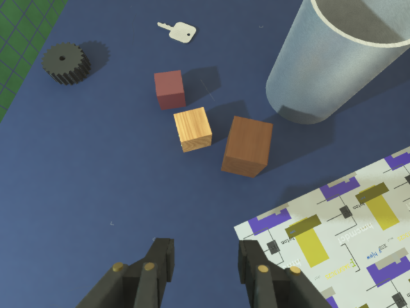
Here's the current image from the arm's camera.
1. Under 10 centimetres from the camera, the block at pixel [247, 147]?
No.
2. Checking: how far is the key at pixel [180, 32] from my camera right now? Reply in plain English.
The distance between the camera and the key at pixel [180, 32] comes out to 26.2 centimetres.
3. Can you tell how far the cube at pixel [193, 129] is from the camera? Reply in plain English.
The cube at pixel [193, 129] appears at a camera distance of 19.5 centimetres.
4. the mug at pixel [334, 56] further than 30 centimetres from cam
No.
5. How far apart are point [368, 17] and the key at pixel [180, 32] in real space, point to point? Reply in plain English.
Measured in 3D, the distance from point [368, 17] to the key at pixel [180, 32] is 18.8 centimetres.
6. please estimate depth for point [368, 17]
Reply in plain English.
The z-distance from the camera to point [368, 17] is 18.2 centimetres.
